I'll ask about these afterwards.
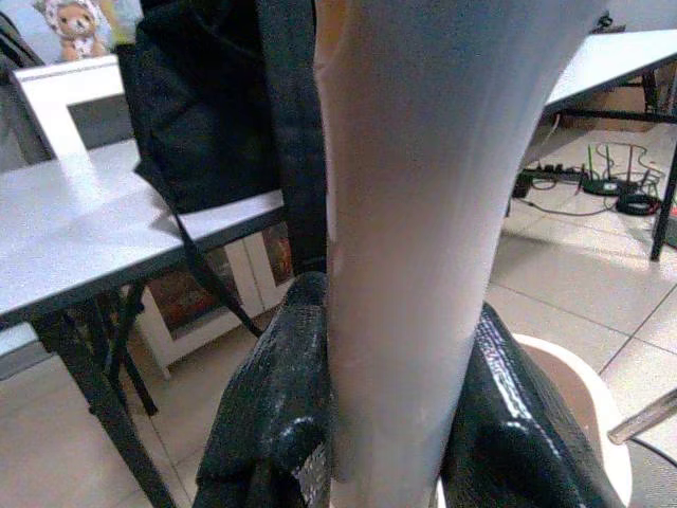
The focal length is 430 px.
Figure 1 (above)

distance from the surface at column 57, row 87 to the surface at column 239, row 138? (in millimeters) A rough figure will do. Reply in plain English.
They're about 658 millimetres apart.
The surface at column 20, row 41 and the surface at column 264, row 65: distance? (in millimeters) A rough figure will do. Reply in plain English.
Estimated: 994 millimetres.
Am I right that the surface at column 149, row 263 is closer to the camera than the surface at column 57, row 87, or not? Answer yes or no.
yes
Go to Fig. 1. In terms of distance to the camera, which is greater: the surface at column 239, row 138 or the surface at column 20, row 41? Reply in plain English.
It's the surface at column 20, row 41.
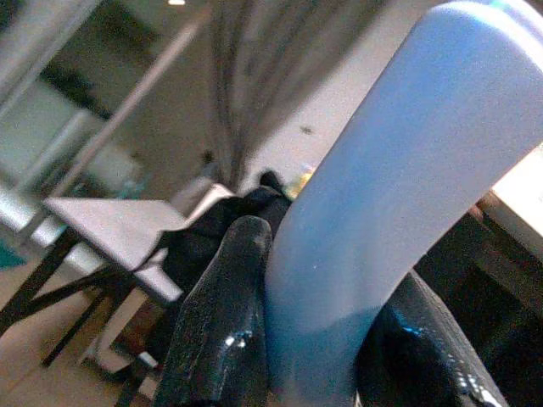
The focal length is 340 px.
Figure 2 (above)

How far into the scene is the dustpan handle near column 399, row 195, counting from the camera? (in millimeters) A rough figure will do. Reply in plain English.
Roughly 56 millimetres.
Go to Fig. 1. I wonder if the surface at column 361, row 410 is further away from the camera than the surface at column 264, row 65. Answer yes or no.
no
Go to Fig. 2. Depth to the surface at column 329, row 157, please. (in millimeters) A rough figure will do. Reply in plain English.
The surface at column 329, row 157 sits about 62 millimetres away.
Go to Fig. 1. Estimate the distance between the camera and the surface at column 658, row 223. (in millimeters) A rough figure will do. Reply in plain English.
I'd say 1228 millimetres.
